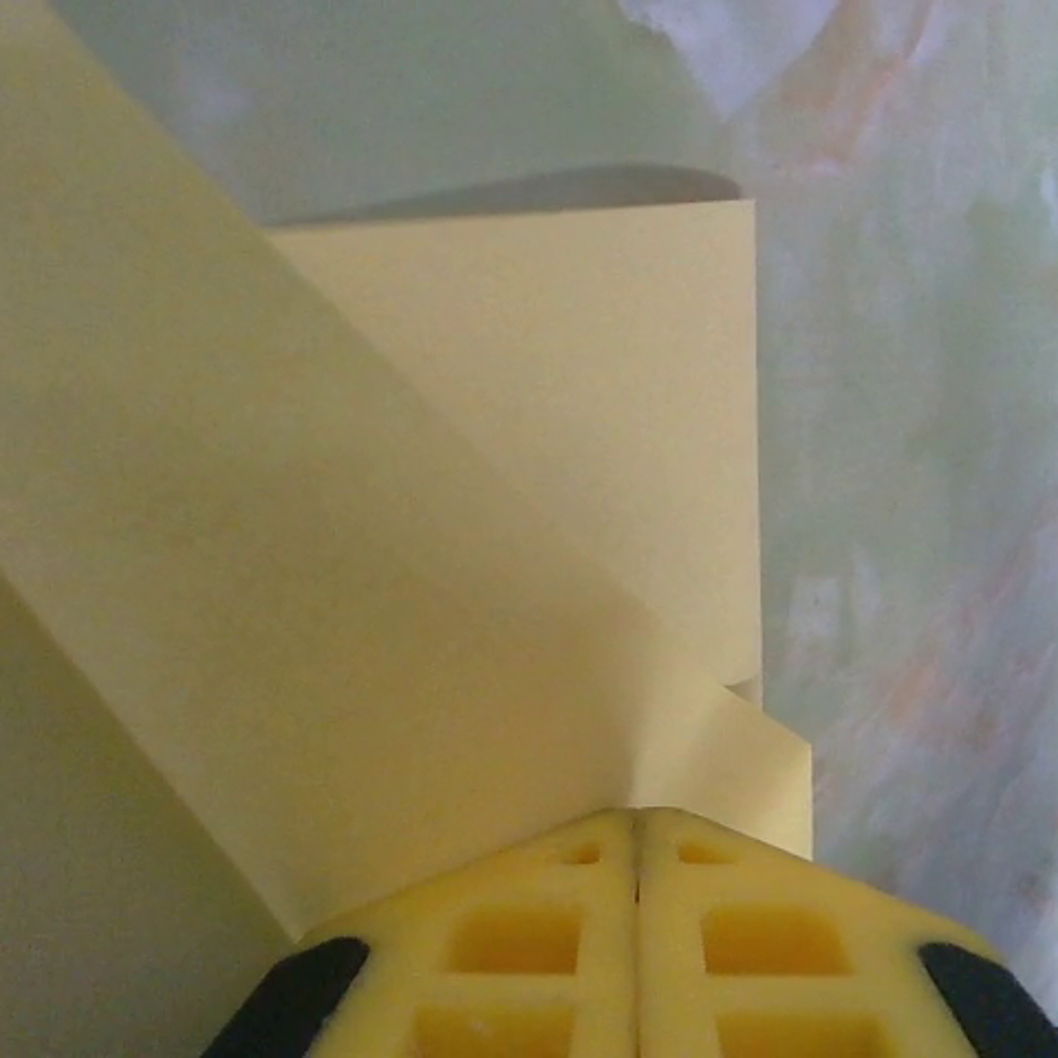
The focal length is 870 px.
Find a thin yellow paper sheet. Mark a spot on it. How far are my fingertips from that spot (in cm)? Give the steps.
Where the fingertips would meet: pixel (638, 799), depth ≈ 9.5 cm
Thin yellow paper sheet: pixel (375, 671), depth ≈ 6.6 cm
Ahead = object depth − fingertip depth = 6.6 − 9.5 = -2.9 cm
Right of the fingertips ≈ -2.0 cm
Down from the fingertips ≈ -1.9 cm
Total distance = √(ahead² + right² + down²) = √((-2.9)² + (-2.0)² + (-1.9)²) = 4.0 cm
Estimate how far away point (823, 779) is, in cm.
12.8
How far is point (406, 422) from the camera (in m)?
0.064
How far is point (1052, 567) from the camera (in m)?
0.185
